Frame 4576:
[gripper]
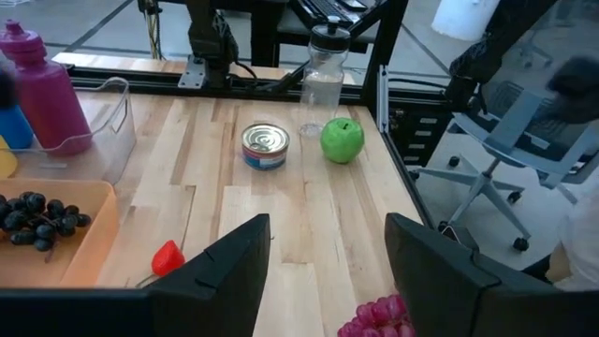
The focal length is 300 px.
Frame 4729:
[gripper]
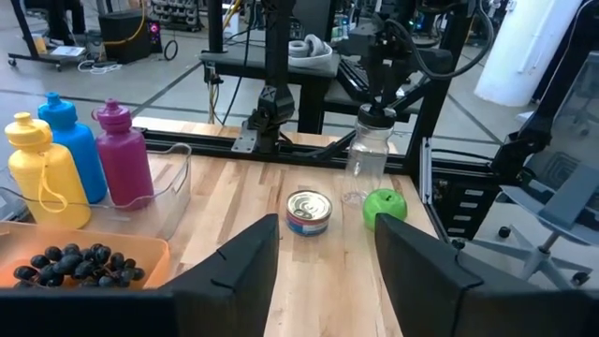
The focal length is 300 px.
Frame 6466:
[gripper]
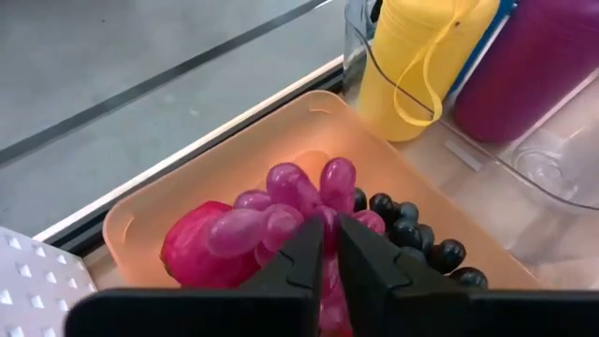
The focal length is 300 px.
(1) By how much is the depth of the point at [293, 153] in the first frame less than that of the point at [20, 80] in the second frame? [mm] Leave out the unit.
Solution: 2882
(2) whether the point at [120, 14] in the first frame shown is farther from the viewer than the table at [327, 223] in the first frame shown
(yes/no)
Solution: Yes
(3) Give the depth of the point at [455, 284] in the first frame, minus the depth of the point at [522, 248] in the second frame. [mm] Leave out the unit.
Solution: -1561
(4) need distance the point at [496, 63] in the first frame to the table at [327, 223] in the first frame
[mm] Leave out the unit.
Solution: 563
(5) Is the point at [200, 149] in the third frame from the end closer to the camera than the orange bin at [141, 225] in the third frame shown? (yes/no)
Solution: No
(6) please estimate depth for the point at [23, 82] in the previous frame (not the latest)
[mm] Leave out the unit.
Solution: 3419
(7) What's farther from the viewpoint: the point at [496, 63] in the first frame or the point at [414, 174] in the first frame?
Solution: point at [414, 174] in the first frame
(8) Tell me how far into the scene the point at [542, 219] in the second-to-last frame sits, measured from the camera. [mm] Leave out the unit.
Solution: 1251
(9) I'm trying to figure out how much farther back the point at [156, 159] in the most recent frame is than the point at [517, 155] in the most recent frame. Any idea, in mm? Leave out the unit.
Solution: 980
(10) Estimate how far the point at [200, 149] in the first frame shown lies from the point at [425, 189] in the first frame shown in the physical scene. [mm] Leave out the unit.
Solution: 1598
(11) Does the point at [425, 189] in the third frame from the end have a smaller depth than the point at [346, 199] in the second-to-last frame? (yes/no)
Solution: No
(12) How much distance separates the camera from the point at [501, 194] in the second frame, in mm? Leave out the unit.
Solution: 1448
